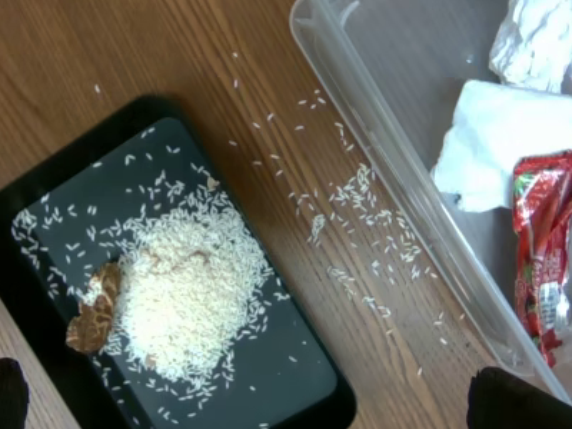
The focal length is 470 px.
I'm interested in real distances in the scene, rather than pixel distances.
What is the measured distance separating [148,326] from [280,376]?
111mm

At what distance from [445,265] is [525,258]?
0.056 metres

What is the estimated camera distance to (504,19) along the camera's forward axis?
0.313m

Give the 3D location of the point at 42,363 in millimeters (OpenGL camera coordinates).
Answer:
(-184, -113, -334)

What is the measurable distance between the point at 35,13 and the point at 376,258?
1.060 feet

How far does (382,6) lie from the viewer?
0.341m

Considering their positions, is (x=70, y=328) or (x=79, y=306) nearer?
(x=70, y=328)

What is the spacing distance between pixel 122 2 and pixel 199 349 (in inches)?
10.75

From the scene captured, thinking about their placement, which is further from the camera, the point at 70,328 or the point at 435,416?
the point at 435,416

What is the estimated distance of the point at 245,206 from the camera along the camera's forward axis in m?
0.352

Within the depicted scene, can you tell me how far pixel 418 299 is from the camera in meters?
0.354

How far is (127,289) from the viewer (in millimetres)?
355

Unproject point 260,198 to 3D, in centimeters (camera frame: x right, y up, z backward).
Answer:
(-2.0, 1.2, -35.2)

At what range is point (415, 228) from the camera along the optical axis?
35.1cm

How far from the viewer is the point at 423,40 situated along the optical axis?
1.125 feet

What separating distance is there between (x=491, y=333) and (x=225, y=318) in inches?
7.81

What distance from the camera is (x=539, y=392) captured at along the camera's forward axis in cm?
8.2

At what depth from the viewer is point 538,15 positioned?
0.310 meters

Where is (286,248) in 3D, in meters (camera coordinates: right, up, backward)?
(0.000, -0.026, -0.354)

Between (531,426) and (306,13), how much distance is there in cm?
32.0
